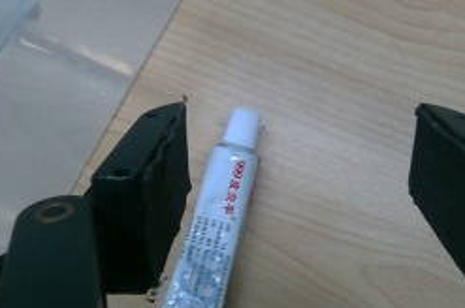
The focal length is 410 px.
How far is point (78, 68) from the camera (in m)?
0.199
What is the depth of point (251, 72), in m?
0.198
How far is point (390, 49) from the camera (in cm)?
20.1
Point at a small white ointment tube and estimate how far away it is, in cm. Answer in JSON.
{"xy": [191, 307], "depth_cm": 15.3}
